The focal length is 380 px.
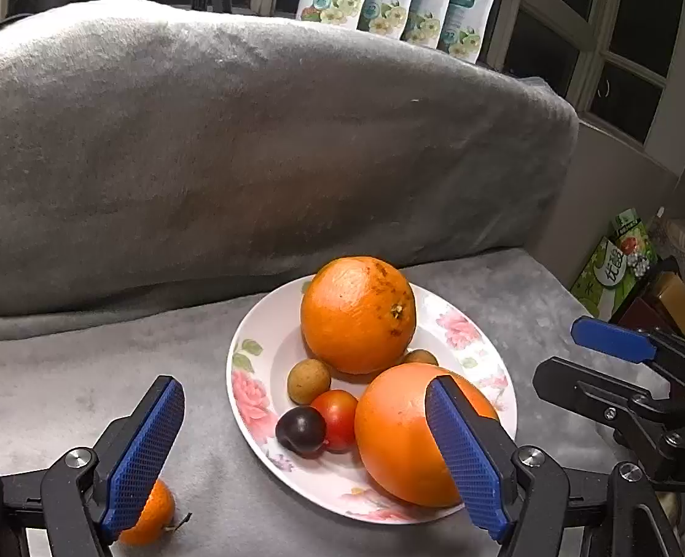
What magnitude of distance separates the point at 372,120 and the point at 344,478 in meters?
0.216

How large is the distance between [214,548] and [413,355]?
163mm

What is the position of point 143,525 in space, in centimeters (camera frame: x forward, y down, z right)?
(11.9, 10.7, -8.2)

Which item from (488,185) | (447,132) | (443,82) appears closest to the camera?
(443,82)

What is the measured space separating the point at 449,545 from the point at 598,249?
70.0cm

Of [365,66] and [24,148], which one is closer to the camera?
[24,148]

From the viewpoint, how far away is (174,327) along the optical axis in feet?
0.777

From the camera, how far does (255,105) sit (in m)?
0.187

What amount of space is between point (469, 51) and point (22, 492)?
0.579 metres

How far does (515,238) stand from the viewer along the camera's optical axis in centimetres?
41.8

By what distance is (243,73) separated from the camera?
6.84 inches

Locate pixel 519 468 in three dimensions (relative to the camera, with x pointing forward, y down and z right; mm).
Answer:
(73, 43, 42)

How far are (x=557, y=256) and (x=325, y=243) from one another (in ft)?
1.582

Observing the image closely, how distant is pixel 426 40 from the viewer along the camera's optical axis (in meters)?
0.407

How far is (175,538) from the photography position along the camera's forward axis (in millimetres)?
138

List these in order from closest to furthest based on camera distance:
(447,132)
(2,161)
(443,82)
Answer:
(2,161), (443,82), (447,132)

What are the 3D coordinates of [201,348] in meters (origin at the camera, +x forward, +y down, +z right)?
(0.230, 0.045, -0.091)

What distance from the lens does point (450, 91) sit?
25.4cm

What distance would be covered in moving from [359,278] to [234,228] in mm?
85

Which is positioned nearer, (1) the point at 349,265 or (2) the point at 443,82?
(1) the point at 349,265

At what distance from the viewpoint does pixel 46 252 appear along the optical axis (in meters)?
0.172

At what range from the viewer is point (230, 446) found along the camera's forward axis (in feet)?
0.610

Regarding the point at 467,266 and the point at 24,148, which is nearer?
the point at 24,148
